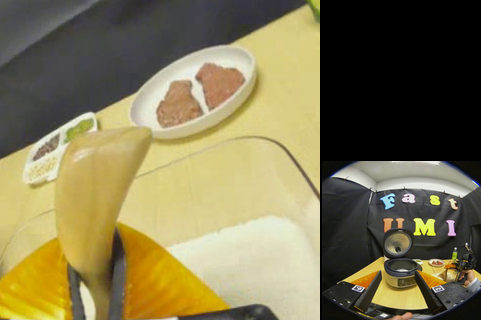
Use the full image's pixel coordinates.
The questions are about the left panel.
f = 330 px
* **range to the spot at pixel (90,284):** 4.3in.
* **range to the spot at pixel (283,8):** 26.7in.
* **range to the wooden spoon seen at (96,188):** 4.0in.
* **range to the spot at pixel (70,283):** 3.9in.
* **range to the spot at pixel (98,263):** 4.3in.
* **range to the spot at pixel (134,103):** 21.1in.
